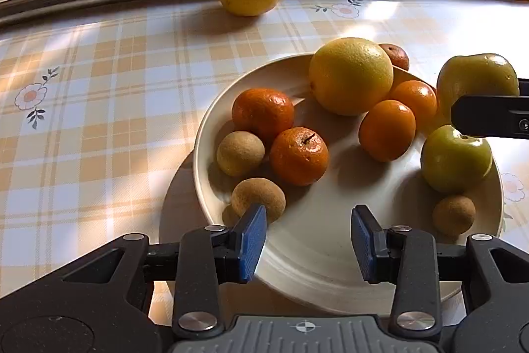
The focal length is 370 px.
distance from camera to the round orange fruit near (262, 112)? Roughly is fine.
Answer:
22cm
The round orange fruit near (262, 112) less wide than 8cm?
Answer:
Yes
